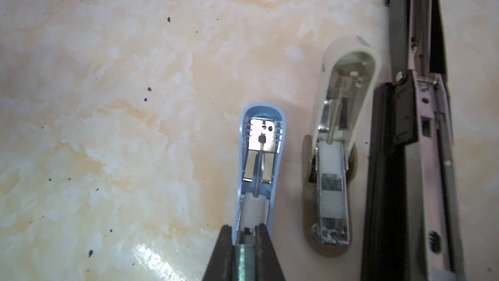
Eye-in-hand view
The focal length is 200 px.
(1) In this shot, which object is farther from the gripper's fingertips, the blue stapler at 261,142 or the cream stapler at 345,92?
1: the cream stapler 2: the blue stapler
Solution: 1
(2) If the grey strip at 244,264 were pushed to the blue stapler at 261,142, would it move closer to the viewer or farther from the viewer?
1: closer 2: farther
Solution: 2
(3) Compared with the grey strip at 244,264, is the cream stapler at 345,92 further right or left in the photo?
1: right 2: left
Solution: 1
